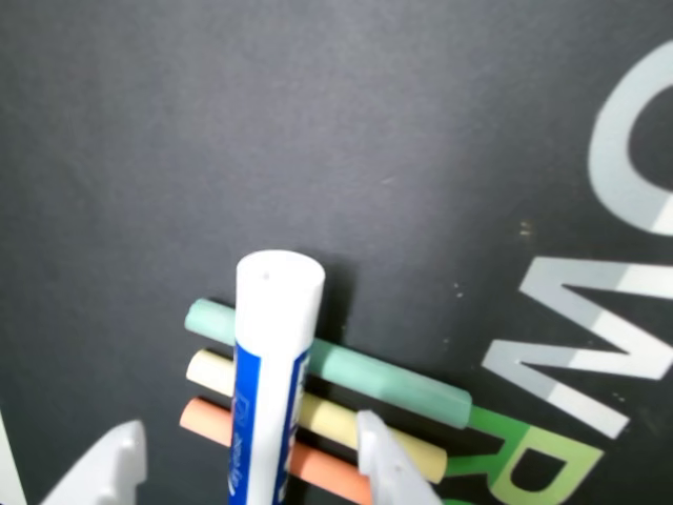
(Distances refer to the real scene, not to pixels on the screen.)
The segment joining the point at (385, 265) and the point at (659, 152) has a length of 60 millimeters.
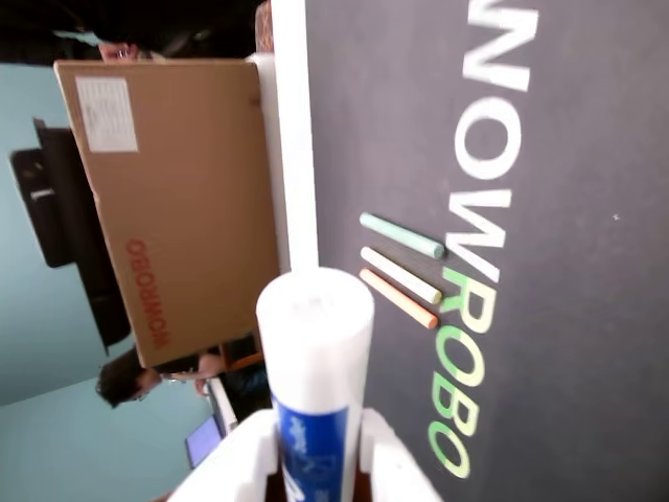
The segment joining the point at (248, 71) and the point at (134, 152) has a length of 178 millimeters.
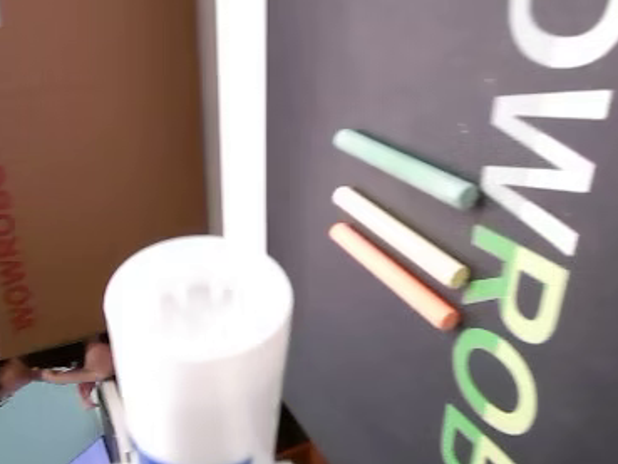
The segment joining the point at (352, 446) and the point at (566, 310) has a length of 185 millimeters.
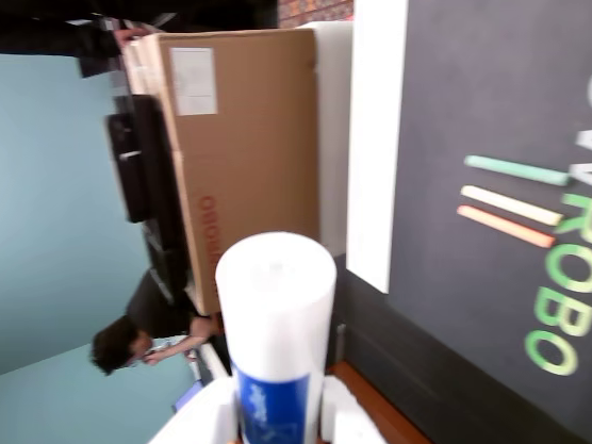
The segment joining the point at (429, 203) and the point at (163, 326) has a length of 1527 millimeters.
